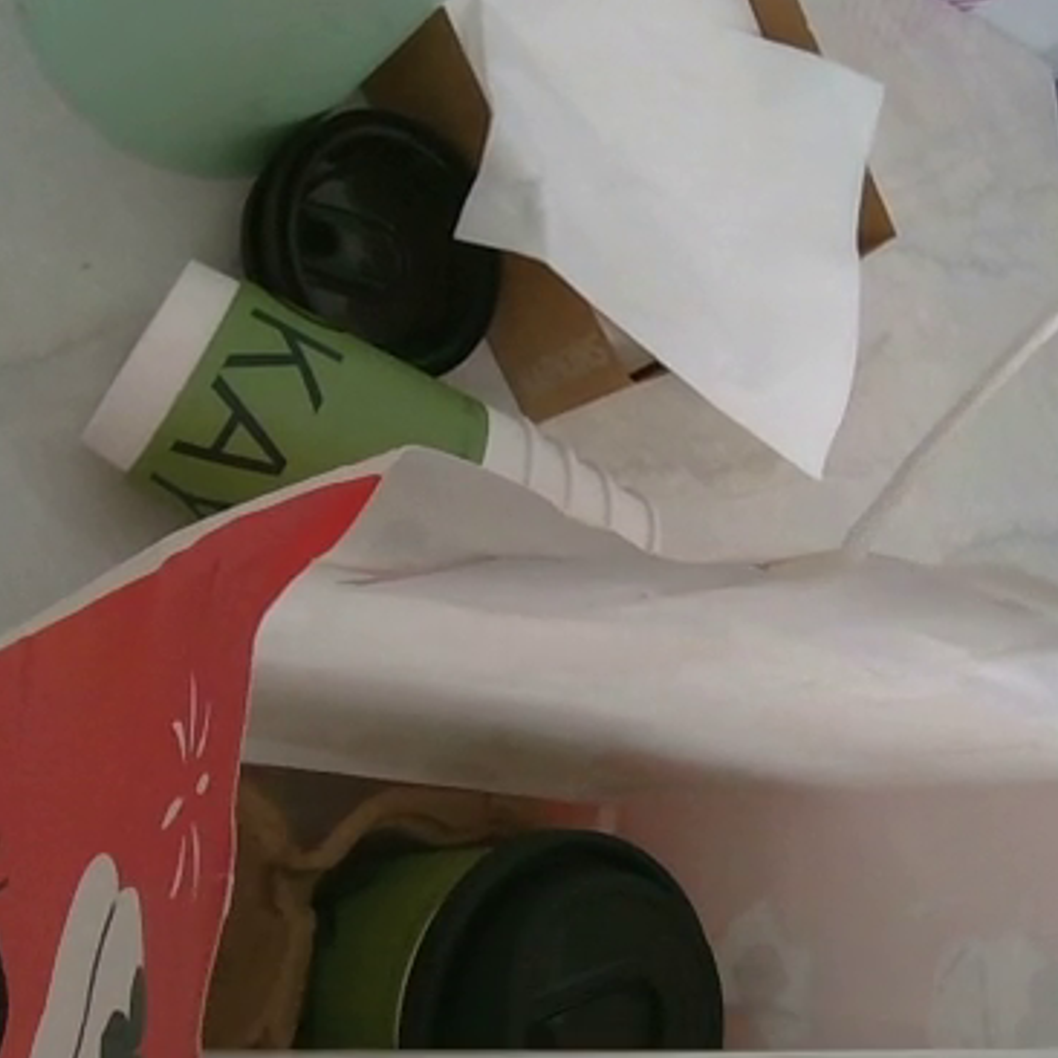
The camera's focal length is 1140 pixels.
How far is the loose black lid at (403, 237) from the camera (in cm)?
39.0
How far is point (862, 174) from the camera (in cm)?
51.8
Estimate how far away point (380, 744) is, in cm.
28.1
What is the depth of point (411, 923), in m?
0.258
